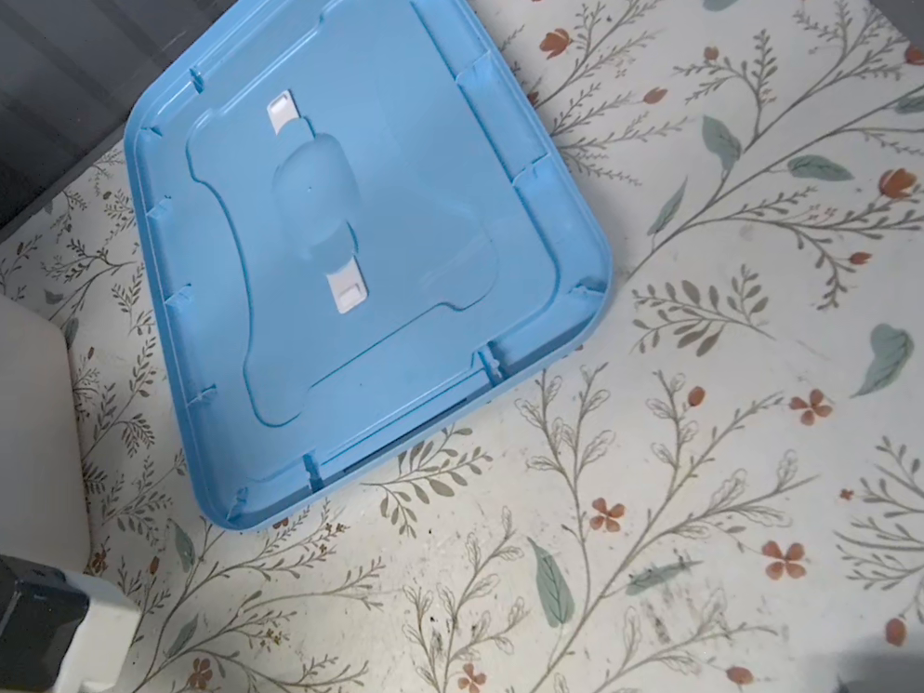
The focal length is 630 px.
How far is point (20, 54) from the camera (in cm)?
46.8
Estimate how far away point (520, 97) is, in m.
0.310
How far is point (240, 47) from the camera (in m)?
0.443
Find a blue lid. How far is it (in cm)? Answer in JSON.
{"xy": [376, 247], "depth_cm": 34.3}
